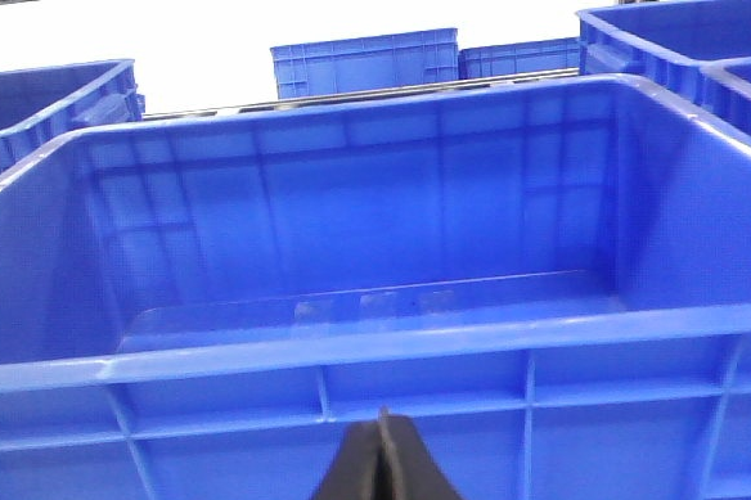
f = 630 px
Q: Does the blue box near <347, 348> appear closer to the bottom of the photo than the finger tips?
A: No
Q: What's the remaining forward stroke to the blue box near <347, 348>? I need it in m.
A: Approximately 0.082 m
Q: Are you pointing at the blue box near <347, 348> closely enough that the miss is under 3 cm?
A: Yes
